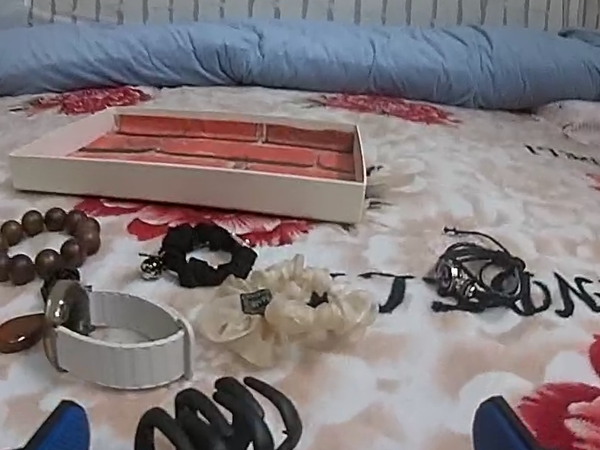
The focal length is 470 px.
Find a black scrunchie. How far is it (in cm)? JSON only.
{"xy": [207, 236], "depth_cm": 31.7}
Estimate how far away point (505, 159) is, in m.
0.58
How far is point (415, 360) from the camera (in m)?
0.22
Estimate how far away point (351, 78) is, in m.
0.94
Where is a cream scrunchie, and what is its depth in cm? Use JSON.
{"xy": [287, 322], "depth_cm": 20.5}
